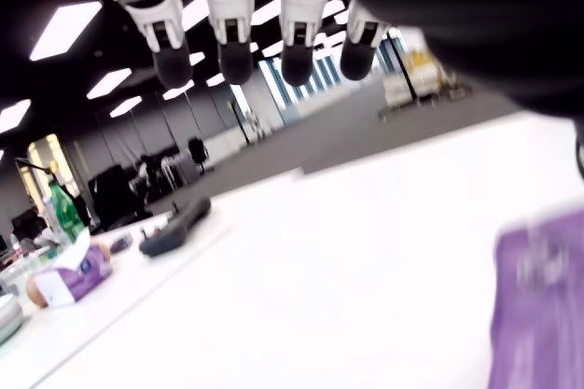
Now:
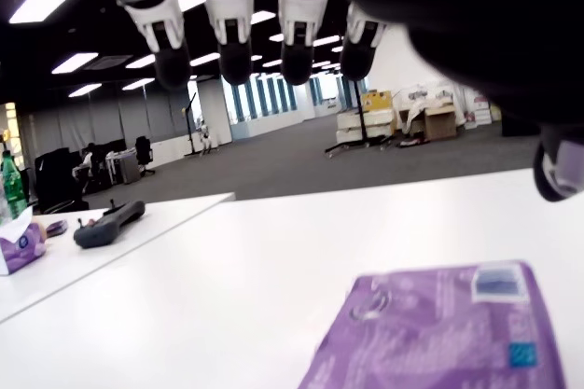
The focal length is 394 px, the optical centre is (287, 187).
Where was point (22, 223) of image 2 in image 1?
[81, 248]
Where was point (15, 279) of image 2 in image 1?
[82, 306]
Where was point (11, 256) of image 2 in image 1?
[75, 283]
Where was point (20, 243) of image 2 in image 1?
[82, 268]
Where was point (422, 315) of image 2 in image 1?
out of view
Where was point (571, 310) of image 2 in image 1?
out of view
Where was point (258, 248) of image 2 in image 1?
[344, 220]
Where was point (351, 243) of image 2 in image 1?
[443, 195]
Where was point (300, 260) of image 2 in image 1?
[394, 224]
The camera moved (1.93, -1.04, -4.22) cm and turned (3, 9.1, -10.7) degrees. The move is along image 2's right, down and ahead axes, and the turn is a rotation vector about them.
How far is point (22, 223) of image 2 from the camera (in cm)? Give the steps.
Match in image 1: (81, 248)
Lens distortion: too large to triangulate
Depth ≈ 56.3 cm
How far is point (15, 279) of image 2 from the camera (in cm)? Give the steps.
Match in image 1: (82, 306)
Lens distortion: too large to triangulate
Depth ≈ 47.4 cm
